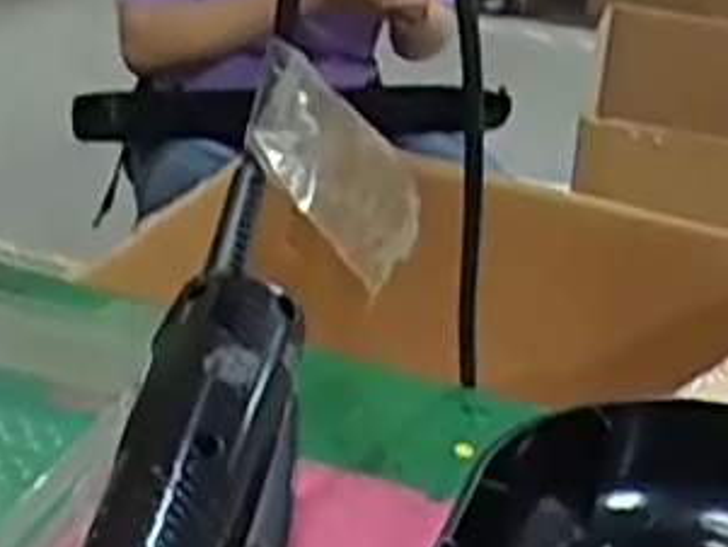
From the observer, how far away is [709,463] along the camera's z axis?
16.03 inches

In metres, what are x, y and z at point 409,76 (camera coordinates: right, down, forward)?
(0.059, -0.255, 1.803)

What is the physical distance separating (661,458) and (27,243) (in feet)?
6.814

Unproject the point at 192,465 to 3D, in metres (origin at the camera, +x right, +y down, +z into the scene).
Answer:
(-0.040, 0.045, 0.317)

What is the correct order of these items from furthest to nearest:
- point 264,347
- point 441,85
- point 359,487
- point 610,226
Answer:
point 441,85 > point 610,226 > point 359,487 > point 264,347

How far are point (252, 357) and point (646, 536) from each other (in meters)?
0.140

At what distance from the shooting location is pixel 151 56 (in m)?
1.629

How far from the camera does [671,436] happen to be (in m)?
0.408

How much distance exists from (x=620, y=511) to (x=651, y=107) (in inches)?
67.03

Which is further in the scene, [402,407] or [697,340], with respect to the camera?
[697,340]

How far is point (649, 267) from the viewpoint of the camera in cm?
128.9

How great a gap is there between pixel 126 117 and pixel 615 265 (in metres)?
0.646

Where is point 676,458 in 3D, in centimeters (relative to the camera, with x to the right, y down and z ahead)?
(9.2, 5.5, 40.7)

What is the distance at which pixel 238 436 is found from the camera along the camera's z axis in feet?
1.078

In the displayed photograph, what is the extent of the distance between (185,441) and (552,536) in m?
0.132

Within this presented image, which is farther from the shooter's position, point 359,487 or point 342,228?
point 359,487

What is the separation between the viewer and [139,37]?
1.623 m

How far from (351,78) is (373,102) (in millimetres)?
123

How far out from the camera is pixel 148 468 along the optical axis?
1.036 feet

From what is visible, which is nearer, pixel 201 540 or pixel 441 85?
pixel 201 540

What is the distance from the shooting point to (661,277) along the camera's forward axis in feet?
4.237

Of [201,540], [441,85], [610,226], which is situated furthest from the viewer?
[441,85]

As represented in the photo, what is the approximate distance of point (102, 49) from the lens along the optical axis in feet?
7.129
